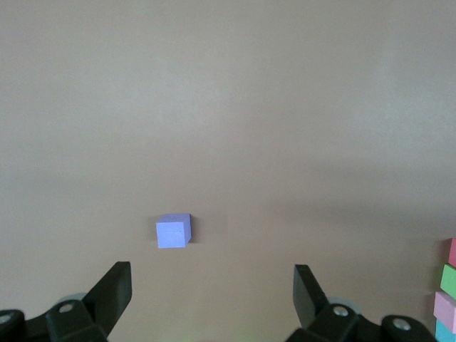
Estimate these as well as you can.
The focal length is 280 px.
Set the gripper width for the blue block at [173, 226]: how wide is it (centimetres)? Around 7.3cm
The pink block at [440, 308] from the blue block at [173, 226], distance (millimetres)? Around 621mm
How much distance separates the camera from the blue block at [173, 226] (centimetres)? Around 59.8cm
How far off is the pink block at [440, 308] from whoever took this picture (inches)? Around 24.1in
